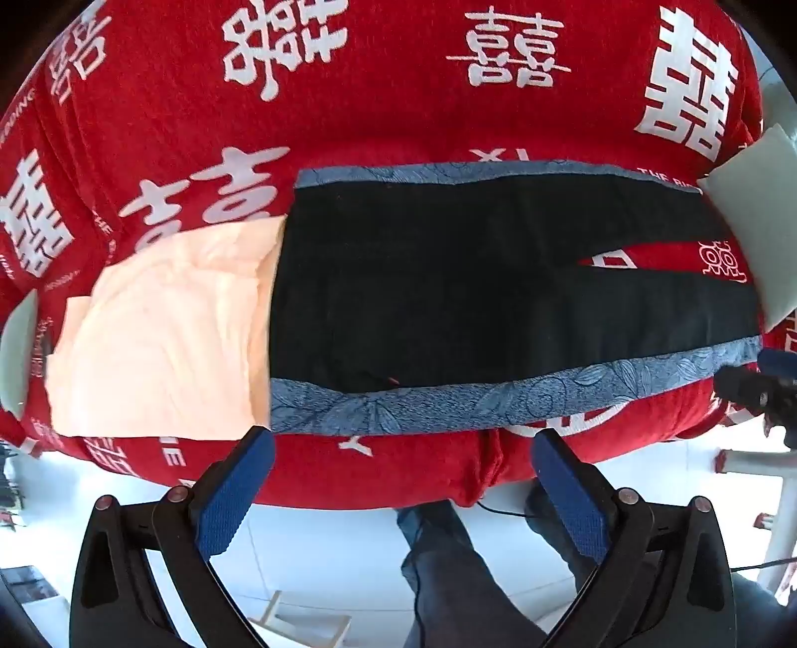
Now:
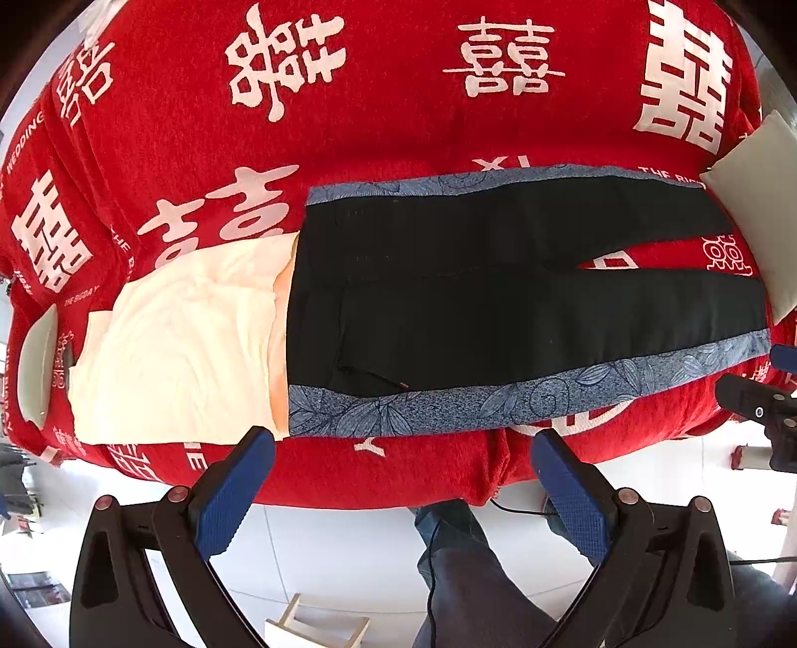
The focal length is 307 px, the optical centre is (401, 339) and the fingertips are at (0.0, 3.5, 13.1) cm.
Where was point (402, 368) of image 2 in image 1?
[391, 363]
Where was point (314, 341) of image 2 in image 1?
[298, 331]
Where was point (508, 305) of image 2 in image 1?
[505, 300]
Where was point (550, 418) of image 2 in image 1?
[545, 418]
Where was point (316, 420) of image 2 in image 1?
[299, 417]
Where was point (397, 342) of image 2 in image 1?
[387, 334]
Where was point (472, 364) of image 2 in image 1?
[467, 360]
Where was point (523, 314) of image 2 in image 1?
[520, 309]
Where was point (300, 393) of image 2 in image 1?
[282, 387]
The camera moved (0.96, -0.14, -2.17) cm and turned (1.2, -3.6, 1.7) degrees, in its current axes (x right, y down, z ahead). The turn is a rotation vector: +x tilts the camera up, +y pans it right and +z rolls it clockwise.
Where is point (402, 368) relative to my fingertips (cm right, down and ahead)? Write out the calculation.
In image 1: (391, 363)
Lens distortion: small
With the camera's turn undone = (391, 363) rotated by (-1.2, 3.6, -1.7) degrees = (411, 369)
Shift in x = 411 - 402 = 9 px, too small to triangulate
Depth ≈ 32.6 cm
Right of the camera = (x - centre x) · depth / focal length = (402 - 401) · 32.6 / 307 = 0.1 cm
Down from the camera = (y - centre y) · depth / focal length = (368 - 339) · 32.6 / 307 = 3.1 cm
From the fingertips = (right, down, depth) - fingertips = (0.1, 3.1, 32.6) - (0.0, 3.5, 13.1) = (0.1, -0.4, 19.5) cm
Between the fingers? no
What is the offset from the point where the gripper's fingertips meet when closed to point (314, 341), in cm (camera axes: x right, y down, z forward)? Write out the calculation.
In image 1: (298, 331)
Lens distortion: small
With the camera's turn undone = (298, 331) rotated by (-1.2, 3.6, -1.7) degrees = (319, 340)
Shift in x = 319 - 314 = 5 px, too small to triangulate
Depth ≈ 34.0 cm
Right of the camera ≈ -10.0 cm
Down from the camera ≈ 0.2 cm
From the fingertips = (right, down, depth) - fingertips = (-10.0, 0.2, 34.0) - (0.0, 3.5, 13.1) = (-10.0, -3.3, 20.9) cm
Between the fingers? no
